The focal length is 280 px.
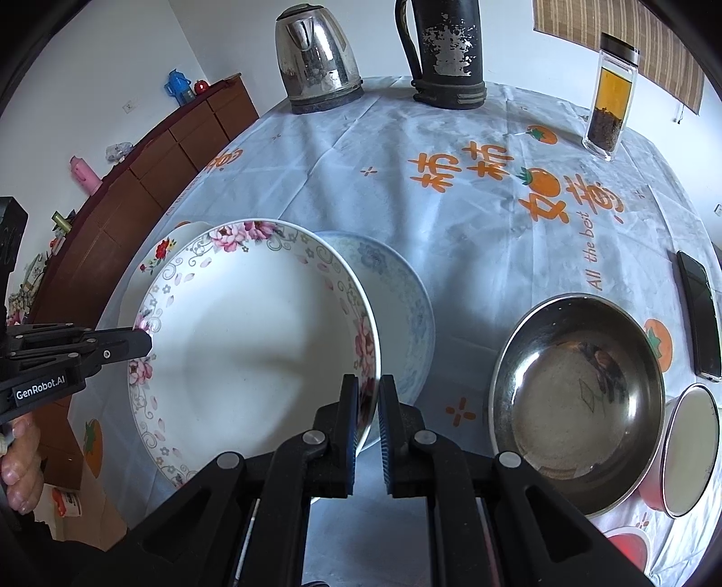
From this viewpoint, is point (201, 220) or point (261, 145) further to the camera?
point (261, 145)

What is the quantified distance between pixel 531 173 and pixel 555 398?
26.8 cm

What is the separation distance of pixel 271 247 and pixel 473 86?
0.446m

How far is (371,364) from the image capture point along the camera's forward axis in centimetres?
12.5

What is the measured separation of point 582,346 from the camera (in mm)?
135

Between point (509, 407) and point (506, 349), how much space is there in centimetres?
3.8

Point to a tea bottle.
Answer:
(612, 100)

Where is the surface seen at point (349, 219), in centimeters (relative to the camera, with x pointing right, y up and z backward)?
(-1.5, 9.3, -27.3)

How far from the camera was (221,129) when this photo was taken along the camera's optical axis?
1666mm

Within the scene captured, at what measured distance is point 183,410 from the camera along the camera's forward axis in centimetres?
15.2

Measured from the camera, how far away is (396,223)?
0.258 m

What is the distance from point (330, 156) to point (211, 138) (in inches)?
81.34

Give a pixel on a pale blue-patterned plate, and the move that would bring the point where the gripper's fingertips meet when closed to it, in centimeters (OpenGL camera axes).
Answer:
[402,307], offset (2.6, 3.9, -6.6)

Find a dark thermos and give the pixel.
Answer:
(447, 50)

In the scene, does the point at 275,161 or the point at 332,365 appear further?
the point at 275,161

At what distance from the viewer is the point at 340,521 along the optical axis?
0.494 ft

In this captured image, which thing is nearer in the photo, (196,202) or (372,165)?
(372,165)

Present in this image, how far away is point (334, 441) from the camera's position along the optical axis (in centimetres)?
7.8

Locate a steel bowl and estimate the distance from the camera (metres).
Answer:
[578,389], 0.136 metres

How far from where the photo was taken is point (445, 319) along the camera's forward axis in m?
0.205

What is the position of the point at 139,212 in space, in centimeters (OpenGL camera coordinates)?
(-151.3, 65.9, -131.9)

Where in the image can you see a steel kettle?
[316,59]

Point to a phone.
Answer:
(700, 316)
